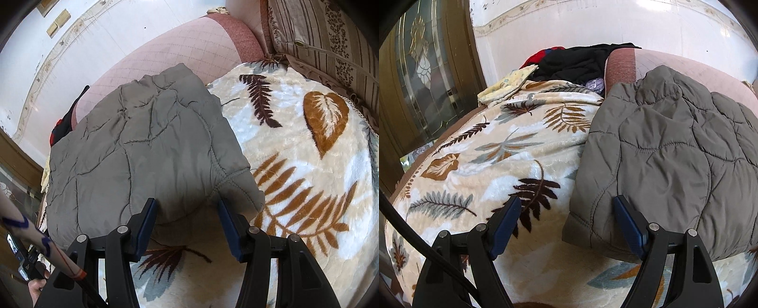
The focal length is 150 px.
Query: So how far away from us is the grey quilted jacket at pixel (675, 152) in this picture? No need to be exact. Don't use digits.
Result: Eleven centimetres.
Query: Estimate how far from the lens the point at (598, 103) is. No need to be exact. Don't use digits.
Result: Forty centimetres.
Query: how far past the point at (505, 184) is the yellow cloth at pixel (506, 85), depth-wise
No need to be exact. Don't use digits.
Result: Thirty-six centimetres.
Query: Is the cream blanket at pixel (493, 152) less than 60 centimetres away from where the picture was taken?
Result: Yep.
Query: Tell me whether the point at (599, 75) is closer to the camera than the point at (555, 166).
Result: Nope.
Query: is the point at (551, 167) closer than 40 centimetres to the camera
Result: Yep.
